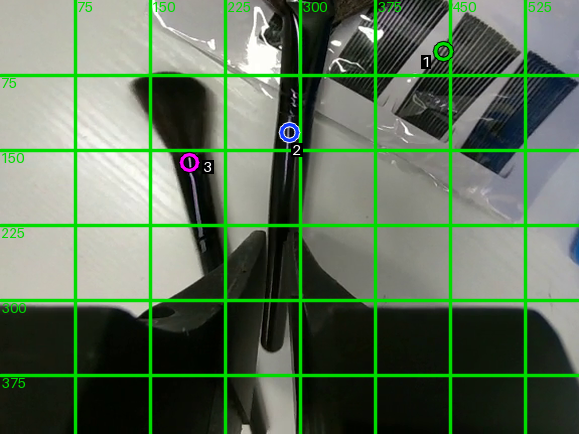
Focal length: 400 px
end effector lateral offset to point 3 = Left by 3.4 centimeters.
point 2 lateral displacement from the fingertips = Right by 0.5 centimeters.
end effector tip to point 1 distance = 9.5 centimeters.
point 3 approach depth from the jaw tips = 2.7 centimeters.
